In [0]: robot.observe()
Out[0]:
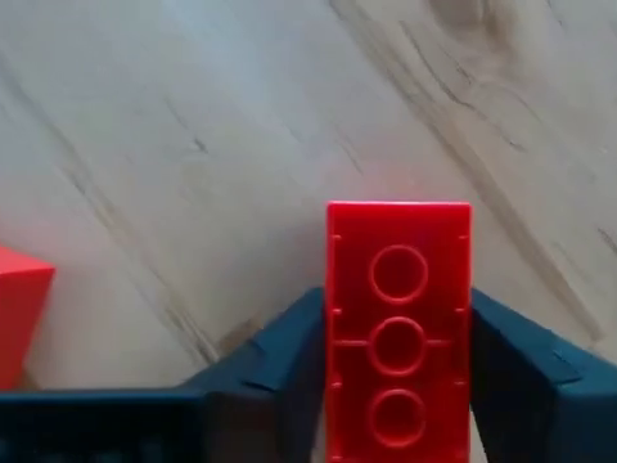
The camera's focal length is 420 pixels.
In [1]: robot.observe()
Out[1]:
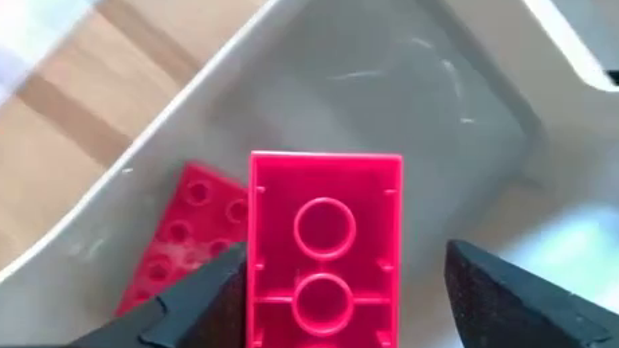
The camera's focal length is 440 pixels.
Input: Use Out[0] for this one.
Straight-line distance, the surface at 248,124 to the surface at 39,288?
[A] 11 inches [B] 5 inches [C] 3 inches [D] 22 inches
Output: [C] 3 inches
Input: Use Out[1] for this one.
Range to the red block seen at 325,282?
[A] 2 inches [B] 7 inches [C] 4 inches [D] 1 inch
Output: [C] 4 inches
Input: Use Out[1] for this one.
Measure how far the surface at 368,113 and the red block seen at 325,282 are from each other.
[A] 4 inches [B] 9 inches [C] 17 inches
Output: [A] 4 inches
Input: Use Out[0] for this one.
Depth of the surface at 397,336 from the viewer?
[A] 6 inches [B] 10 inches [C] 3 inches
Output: [C] 3 inches
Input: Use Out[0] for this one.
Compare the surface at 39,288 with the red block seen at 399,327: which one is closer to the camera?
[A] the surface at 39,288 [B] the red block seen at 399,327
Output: [B] the red block seen at 399,327
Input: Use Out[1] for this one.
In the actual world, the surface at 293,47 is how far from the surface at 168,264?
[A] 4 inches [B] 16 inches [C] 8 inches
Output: [A] 4 inches
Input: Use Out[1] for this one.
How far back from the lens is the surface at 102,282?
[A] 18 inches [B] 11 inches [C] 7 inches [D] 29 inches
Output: [C] 7 inches
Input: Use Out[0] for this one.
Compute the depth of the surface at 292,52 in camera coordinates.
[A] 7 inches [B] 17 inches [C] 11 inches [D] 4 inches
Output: [D] 4 inches
